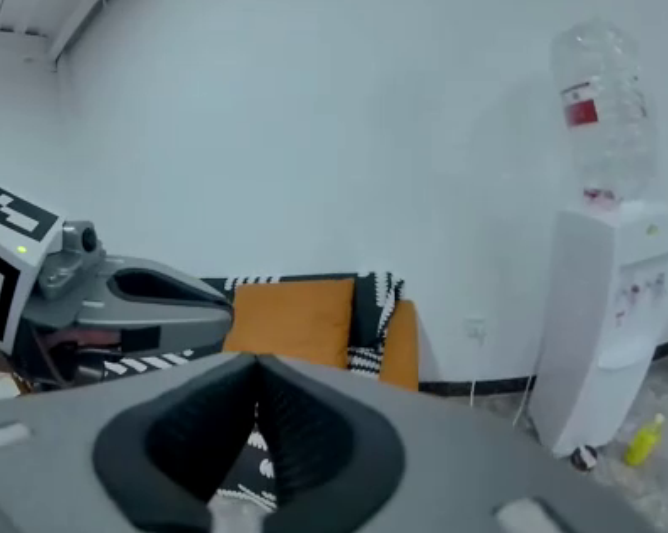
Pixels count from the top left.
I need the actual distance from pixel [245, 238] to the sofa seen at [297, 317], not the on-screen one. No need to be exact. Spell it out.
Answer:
four hundred twenty-three millimetres
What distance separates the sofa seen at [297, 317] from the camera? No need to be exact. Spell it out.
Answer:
eight hundred eighty-two millimetres
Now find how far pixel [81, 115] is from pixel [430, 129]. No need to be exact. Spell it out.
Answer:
two thousand millimetres
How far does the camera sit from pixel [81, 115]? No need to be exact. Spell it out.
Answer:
nine hundred thirty-six millimetres
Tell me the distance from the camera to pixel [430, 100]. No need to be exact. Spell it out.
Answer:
seven hundred sixty-one millimetres
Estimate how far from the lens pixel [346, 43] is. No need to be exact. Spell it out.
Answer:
seven hundred twenty-three millimetres
